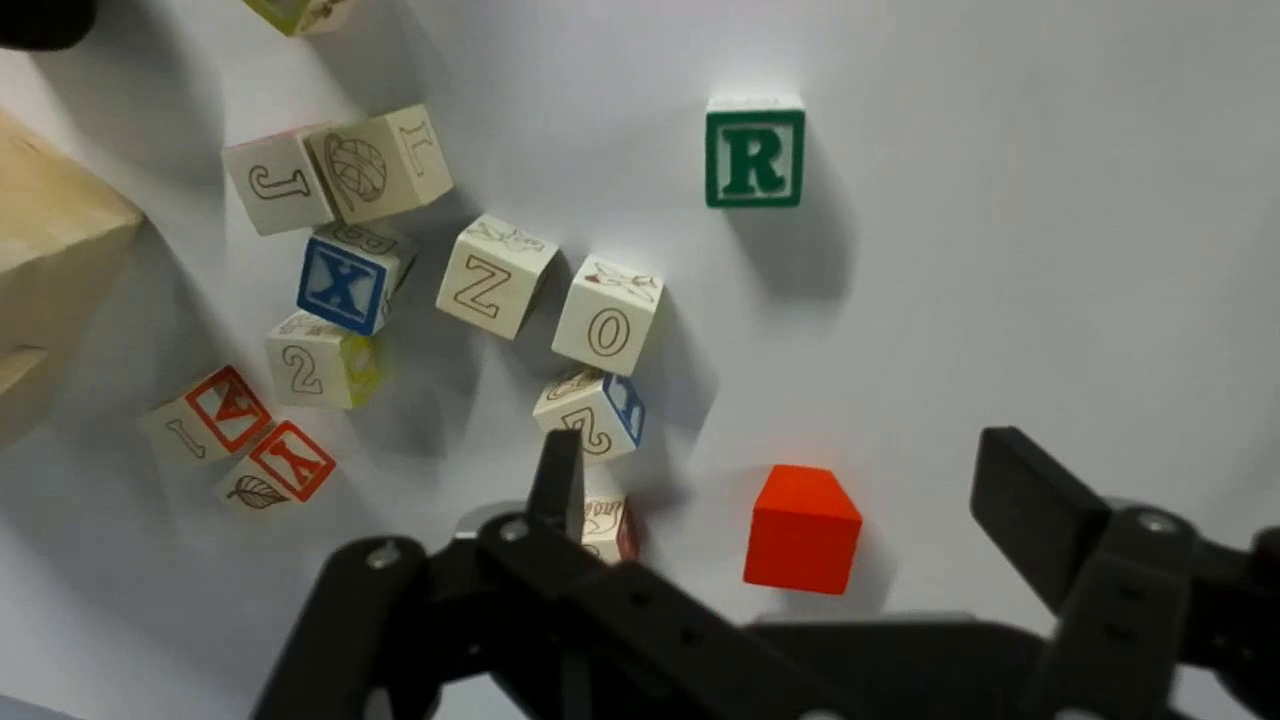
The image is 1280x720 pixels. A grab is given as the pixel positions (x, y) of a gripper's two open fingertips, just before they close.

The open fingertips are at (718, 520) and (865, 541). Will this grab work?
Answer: Yes

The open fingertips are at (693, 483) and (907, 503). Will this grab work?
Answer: Yes

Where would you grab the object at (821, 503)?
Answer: [[723, 503], [871, 516]]

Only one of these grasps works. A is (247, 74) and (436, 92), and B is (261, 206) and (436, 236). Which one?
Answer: B

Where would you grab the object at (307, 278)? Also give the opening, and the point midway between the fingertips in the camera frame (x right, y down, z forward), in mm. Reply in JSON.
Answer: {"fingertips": [[291, 253], [479, 164]], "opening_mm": 88, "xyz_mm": [-99, -58, 274]}

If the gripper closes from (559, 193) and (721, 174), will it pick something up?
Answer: No

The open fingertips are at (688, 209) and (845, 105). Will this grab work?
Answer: Yes

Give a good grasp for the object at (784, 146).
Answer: [[678, 147], [834, 142]]

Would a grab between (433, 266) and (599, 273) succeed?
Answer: No

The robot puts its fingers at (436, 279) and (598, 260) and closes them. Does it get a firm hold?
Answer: No

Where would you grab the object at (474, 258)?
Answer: [[495, 342], [535, 185]]

